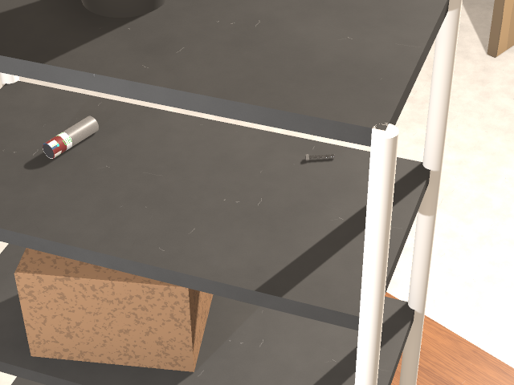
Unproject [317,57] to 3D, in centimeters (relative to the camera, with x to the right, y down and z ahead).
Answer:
(3.9, -8.7, 69.6)

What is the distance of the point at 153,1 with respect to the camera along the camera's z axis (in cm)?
74.1

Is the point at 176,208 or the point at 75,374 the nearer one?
the point at 176,208

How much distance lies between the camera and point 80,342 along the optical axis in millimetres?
896

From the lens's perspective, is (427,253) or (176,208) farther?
(427,253)

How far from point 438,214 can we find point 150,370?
2.152 m

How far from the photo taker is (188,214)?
81.7cm

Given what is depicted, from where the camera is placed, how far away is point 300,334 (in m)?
0.933

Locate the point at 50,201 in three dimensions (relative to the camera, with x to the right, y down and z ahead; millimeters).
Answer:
(-158, 7, 831)

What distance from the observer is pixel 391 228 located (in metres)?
0.801

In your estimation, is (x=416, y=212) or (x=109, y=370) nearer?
(x=416, y=212)

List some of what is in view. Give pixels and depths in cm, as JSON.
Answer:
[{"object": "battery", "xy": [70, 137], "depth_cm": 87.7}]

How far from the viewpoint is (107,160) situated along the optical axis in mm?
872

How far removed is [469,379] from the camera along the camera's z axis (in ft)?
4.322

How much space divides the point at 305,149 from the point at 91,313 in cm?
21.8

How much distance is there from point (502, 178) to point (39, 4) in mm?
2490

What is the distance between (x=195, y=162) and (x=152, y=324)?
0.443ft

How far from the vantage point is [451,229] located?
9.577ft
